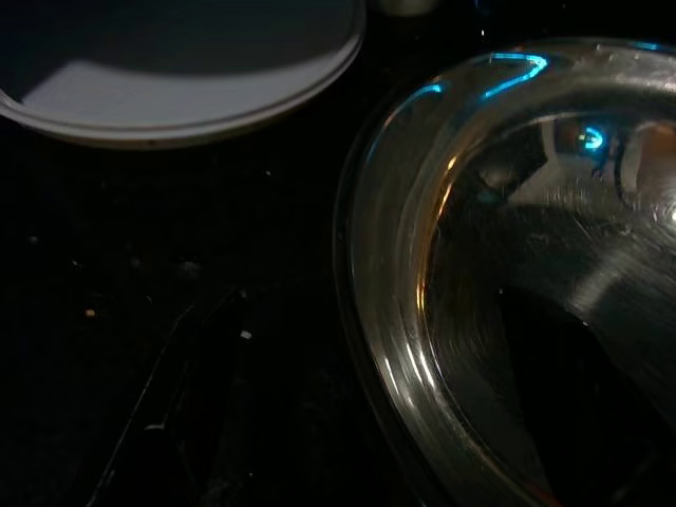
Which is the closer of the two, the spot at pixel (x=269, y=278) or the spot at pixel (x=638, y=297)? Answer: the spot at pixel (x=638, y=297)
what depth is the spot at pixel (x=491, y=457) at
A rough figure will do. Spell it out. Answer: eleven centimetres
How far is the steel bowl located at (x=528, y=264) from the spot at pixel (x=269, y=278)? A rough figure will do. Spell it out. Answer: ten centimetres
i need the depth for the spot at pixel (x=397, y=235)
A rough figure will do. Spell it out. Answer: fourteen centimetres
I need the actual distance from the spot at pixel (x=491, y=457) to the spot at pixel (x=436, y=260), not the on-screen one. A rough figure will do. Spell it out. Answer: six centimetres
Do you think the spot at pixel (x=171, y=202) or the spot at pixel (x=482, y=241) is closer to the camera? Answer: the spot at pixel (x=482, y=241)
The spot at pixel (x=397, y=235) from the spot at pixel (x=638, y=297), distance? A rough figure will do. Spell it out. Answer: eight centimetres
